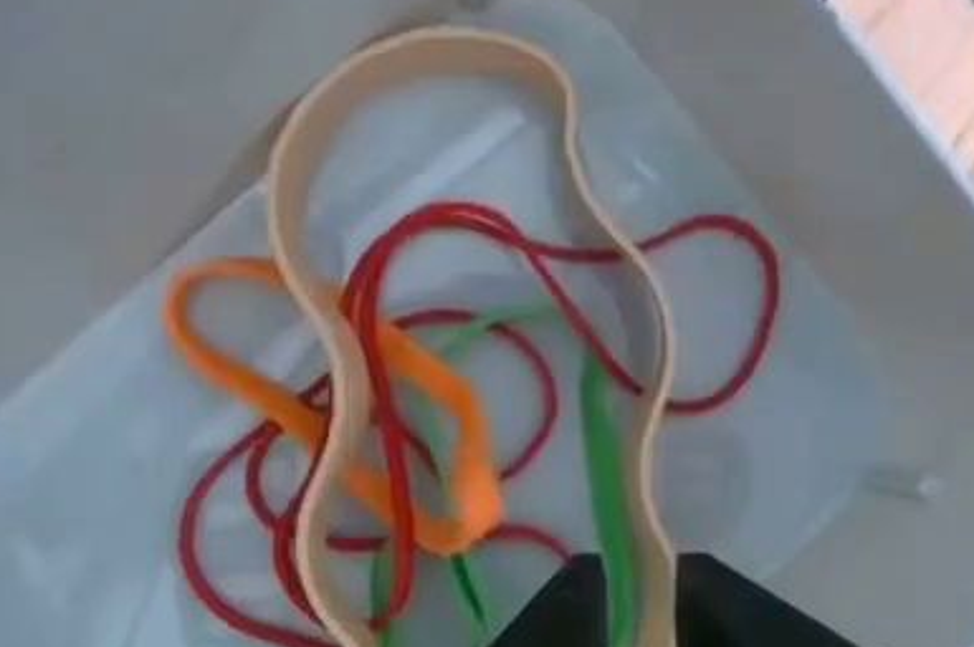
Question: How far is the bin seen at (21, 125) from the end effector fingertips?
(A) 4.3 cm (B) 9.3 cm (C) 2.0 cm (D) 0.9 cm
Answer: (B)

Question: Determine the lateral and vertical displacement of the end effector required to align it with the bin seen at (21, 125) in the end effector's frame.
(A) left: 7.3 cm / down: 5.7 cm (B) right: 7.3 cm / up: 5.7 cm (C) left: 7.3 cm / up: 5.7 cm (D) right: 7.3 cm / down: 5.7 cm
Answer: (C)

